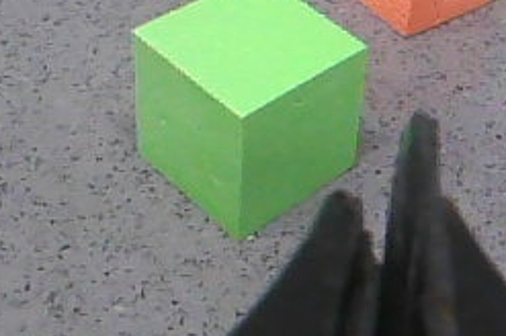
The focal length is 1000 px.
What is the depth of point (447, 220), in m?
0.107
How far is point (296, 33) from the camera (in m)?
0.363
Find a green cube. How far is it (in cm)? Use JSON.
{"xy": [248, 85], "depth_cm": 33.8}
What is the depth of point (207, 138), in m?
0.346
